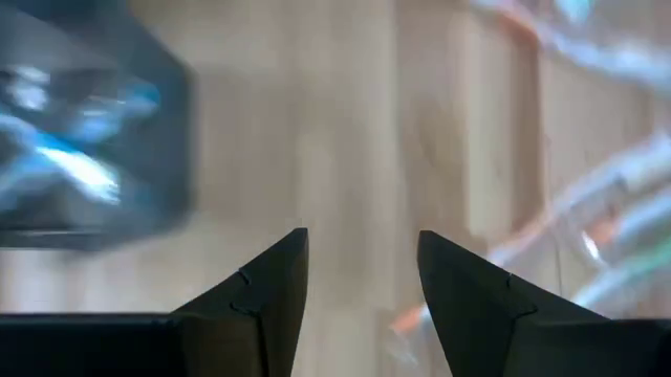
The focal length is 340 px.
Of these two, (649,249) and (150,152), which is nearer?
(649,249)

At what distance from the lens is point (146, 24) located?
251 millimetres

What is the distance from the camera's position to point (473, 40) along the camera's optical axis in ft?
0.70

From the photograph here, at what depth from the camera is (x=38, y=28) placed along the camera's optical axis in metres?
0.26

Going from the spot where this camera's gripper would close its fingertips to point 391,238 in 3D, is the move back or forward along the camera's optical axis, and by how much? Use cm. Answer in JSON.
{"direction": "forward", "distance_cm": 10.6}

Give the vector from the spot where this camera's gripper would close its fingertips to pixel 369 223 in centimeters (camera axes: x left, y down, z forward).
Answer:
(-1.0, 0.1, 10.9)

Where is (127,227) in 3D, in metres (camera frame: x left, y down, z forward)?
(0.151, 0.026, 0.242)

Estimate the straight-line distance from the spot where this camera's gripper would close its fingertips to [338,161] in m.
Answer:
0.12

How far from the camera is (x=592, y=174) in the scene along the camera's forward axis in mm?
200

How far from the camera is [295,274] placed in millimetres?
77

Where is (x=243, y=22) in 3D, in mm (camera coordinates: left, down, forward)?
(67, -120, 238)

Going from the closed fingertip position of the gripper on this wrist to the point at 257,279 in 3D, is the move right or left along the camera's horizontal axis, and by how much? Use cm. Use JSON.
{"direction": "left", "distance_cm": 2.7}

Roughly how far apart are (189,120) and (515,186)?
22.1cm

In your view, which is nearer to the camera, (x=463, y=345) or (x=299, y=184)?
(x=463, y=345)

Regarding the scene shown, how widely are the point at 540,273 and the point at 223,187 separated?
0.687 feet

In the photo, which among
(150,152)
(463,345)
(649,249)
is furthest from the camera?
(150,152)

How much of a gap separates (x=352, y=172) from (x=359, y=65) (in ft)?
0.23

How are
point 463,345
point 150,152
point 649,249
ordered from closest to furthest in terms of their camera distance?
point 463,345 → point 649,249 → point 150,152

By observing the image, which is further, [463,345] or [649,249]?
[649,249]

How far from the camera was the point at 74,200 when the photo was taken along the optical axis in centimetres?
24.9

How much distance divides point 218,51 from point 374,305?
0.20 metres

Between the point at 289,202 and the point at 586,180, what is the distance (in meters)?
0.18

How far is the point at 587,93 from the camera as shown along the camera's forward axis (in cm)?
20.2

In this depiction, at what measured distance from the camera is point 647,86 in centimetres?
19.7

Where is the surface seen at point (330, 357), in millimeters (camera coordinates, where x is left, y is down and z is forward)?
(5, 107, 218)

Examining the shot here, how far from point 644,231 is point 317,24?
238 millimetres

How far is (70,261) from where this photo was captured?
0.821ft
